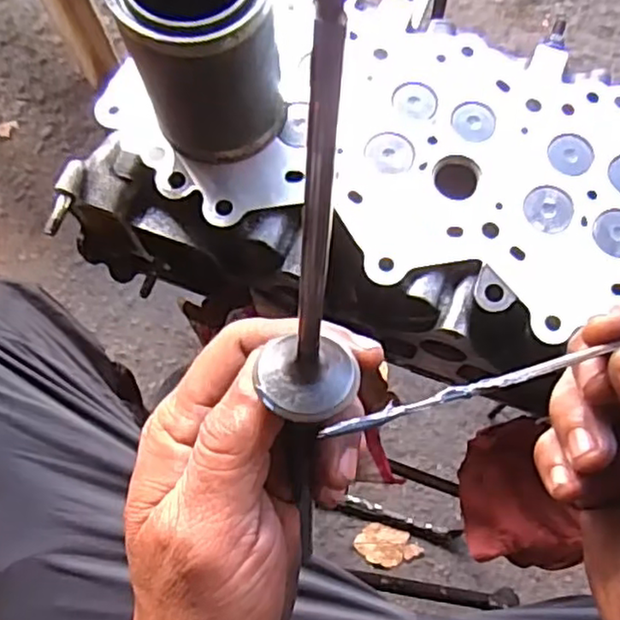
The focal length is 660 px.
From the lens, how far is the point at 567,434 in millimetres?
207

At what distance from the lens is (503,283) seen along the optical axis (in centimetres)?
39.7

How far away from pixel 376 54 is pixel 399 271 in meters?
0.152

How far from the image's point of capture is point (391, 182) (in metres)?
0.424

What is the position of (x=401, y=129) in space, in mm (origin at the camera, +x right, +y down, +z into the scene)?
(60, -112, 436)

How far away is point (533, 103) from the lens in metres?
0.439

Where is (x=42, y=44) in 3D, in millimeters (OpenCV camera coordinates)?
(-411, -404, 1119)

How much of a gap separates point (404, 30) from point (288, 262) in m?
0.178

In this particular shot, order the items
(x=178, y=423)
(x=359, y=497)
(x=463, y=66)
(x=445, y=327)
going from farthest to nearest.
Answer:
(x=359, y=497) > (x=463, y=66) > (x=445, y=327) > (x=178, y=423)

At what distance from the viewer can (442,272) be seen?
41.0cm

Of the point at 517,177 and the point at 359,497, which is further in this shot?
the point at 359,497

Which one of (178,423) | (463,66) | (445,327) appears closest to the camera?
(178,423)

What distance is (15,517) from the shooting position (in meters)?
0.400

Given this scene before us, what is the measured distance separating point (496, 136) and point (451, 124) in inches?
1.15

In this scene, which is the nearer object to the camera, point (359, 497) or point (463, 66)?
point (463, 66)

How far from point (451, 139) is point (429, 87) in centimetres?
4.0

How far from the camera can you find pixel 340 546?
2.818 ft

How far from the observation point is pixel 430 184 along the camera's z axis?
1.386 feet

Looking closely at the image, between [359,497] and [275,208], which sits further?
[359,497]

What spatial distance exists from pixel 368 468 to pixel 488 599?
0.673 ft

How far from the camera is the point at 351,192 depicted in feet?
1.377

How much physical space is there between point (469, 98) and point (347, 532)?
1.993 ft

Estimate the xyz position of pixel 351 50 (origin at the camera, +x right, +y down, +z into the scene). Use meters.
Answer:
(0.029, -0.167, 0.456)
